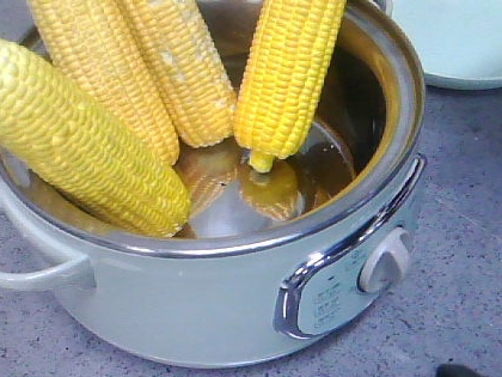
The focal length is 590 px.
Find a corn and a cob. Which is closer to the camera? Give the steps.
Corn: pixel (36, 113), depth ~ 25.7 cm
Cob: pixel (170, 29), depth ~ 35.6 cm
Comparison: 25.7 < 35.6
Answer: corn
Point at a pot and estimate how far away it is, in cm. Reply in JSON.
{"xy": [244, 296], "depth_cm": 28.6}
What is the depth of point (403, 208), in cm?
30.1
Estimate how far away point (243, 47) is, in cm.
42.0
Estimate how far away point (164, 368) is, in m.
0.375
